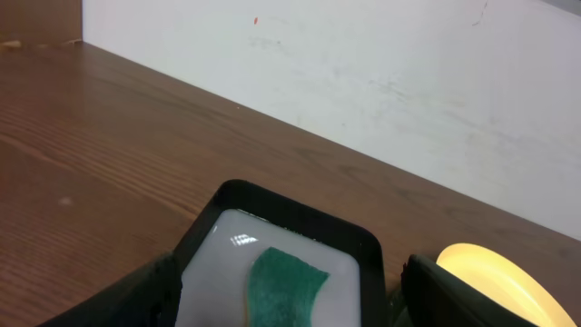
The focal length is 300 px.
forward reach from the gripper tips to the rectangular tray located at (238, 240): 17.4 cm
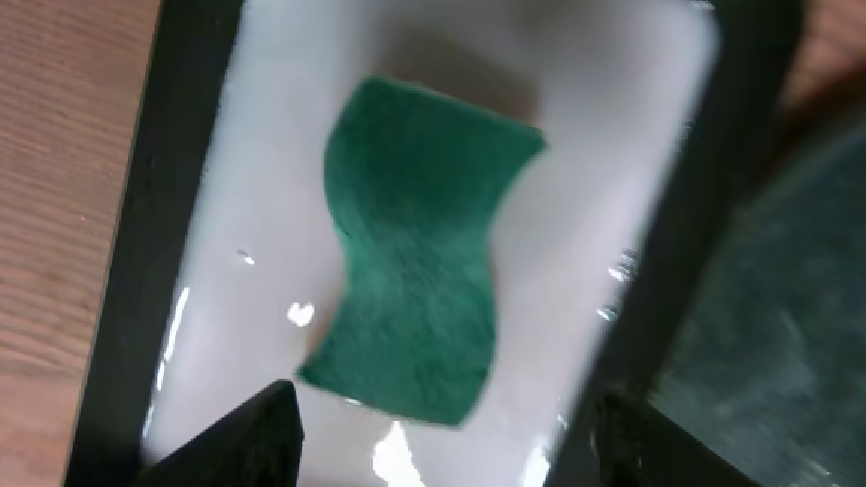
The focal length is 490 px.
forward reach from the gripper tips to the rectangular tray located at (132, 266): 6.5 cm
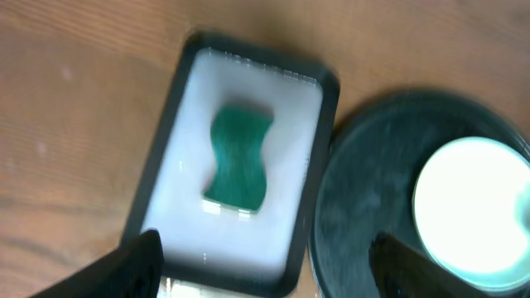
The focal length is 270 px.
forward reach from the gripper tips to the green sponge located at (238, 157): 19.7 cm
